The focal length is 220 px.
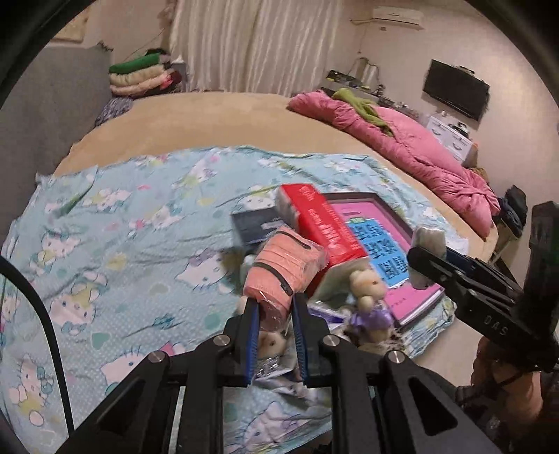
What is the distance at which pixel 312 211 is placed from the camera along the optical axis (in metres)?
0.31

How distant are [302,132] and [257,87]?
7.341 ft

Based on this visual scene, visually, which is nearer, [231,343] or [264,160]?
[231,343]

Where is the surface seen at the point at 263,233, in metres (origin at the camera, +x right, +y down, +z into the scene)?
(-0.019, -0.015, 0.290)

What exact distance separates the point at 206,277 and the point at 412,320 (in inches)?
13.10

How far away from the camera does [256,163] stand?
1.822 feet

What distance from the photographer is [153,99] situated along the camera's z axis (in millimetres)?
1060

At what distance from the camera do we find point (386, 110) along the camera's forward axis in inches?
40.40

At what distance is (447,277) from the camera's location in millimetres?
117

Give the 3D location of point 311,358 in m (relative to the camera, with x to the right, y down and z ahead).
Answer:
(0.013, 0.043, 0.072)

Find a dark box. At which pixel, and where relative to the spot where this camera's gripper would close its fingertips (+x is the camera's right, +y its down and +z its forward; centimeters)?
(253, 223), offset (-3.4, -6.4, 17.3)

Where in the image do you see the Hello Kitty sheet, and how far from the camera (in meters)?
(122,227), 0.316 meters

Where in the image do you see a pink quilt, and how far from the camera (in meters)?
(419, 146), 0.828 meters

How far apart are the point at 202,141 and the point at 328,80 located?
9.874 ft

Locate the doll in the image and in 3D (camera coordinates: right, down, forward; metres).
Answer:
[367, 297], at (0.113, 0.066, 0.248)

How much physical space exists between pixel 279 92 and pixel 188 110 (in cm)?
224.2

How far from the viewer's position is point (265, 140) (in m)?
0.68

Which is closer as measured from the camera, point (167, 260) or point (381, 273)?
point (167, 260)

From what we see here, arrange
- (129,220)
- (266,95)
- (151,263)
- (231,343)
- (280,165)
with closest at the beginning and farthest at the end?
1. (231,343)
2. (151,263)
3. (129,220)
4. (280,165)
5. (266,95)

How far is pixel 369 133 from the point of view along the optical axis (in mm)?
882

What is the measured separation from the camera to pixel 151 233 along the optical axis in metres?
0.32
